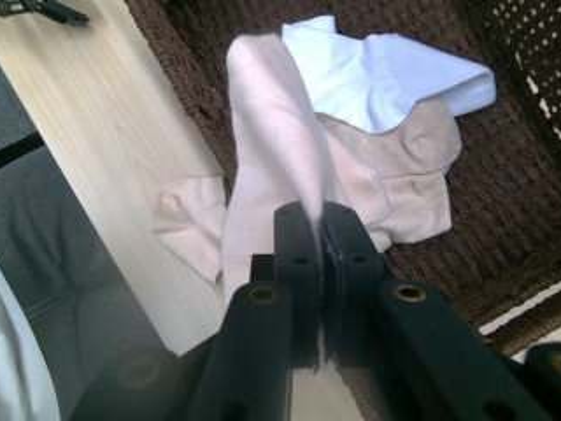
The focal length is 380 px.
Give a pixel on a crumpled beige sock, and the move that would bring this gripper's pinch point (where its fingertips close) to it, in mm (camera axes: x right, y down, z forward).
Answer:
[405, 176], offset (97, -35, 208)

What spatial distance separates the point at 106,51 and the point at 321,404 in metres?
0.40

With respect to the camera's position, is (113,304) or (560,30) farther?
(113,304)

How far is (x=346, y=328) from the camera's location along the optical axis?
81 millimetres

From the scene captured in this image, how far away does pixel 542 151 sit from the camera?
335 millimetres

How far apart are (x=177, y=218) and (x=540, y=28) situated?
1.119 ft

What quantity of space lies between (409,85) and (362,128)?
5.2cm

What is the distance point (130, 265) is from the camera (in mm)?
368

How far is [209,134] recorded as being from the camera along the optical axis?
24.8cm

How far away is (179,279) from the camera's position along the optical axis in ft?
1.20

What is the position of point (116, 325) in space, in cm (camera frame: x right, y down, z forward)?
(-20.7, 14.5, 47.9)

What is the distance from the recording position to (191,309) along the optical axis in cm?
36.3

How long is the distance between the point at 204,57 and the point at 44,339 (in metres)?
0.37

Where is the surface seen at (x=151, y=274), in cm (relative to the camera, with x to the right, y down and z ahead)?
(-12.4, 6.2, 36.6)

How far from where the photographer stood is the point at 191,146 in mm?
364

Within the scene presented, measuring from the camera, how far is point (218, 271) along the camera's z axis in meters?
0.35

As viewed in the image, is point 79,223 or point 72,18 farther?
point 79,223

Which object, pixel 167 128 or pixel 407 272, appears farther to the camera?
pixel 167 128

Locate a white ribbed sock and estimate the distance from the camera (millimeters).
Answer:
(381,72), 329 millimeters

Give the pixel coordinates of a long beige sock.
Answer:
[276,148]
